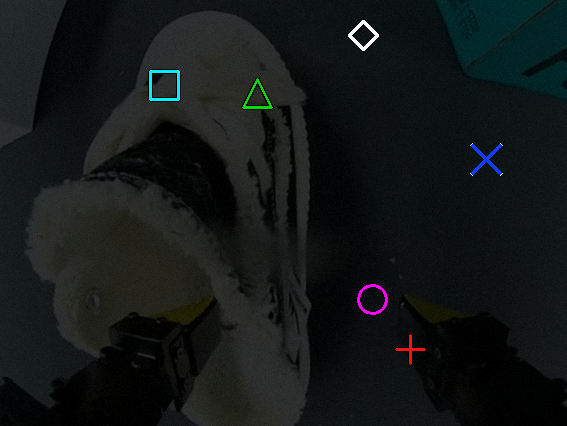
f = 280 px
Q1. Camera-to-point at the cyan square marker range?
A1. The depth is 0.089 metres.

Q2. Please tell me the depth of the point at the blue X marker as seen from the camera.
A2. Approximately 0.171 metres.

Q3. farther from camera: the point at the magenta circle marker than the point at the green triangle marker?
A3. yes

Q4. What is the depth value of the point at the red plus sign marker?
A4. About 0.090 metres from the camera.

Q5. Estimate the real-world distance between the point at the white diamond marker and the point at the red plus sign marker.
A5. Just about 0.202 metres.

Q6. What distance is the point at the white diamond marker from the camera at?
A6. Maybe 0.171 metres.

